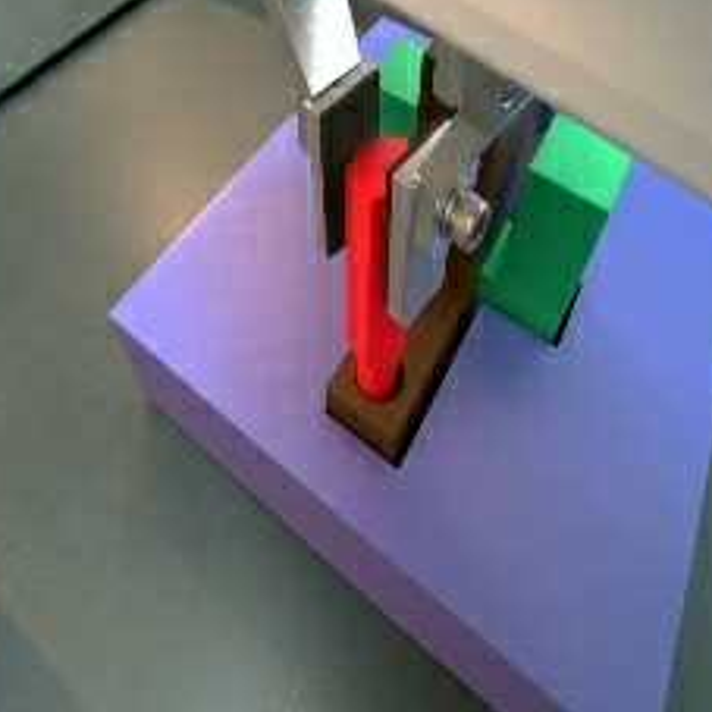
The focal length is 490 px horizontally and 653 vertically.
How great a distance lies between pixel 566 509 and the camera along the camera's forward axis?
0.579 ft

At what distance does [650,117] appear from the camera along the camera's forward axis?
6.1 centimetres

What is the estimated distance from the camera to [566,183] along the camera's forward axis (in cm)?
17.1

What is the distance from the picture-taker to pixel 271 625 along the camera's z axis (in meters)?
0.206

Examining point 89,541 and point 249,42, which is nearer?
point 89,541

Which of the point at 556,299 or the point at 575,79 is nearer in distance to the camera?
the point at 575,79

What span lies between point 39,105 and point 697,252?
0.426 meters

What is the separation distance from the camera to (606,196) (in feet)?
0.554

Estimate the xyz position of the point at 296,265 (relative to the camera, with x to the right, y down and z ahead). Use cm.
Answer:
(-2.7, -3.1, 22.3)

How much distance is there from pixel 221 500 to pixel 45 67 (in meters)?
0.318

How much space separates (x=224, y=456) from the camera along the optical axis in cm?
22.1

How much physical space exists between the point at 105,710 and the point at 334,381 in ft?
0.440

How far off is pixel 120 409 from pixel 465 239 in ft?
0.661

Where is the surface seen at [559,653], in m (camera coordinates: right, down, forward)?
(0.065, 0.071, 0.155)

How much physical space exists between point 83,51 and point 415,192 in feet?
1.266

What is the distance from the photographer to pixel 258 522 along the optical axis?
0.225m

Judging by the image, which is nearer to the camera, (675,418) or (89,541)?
(675,418)

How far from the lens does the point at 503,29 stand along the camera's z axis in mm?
70

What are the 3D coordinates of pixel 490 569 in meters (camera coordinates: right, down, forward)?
(0.046, 0.055, 0.166)

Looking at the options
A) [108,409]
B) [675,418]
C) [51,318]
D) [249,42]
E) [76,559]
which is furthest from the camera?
[249,42]

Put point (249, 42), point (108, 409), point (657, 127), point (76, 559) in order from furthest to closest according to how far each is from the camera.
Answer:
point (249, 42) → point (108, 409) → point (76, 559) → point (657, 127)

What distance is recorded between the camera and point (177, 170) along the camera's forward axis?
328 mm
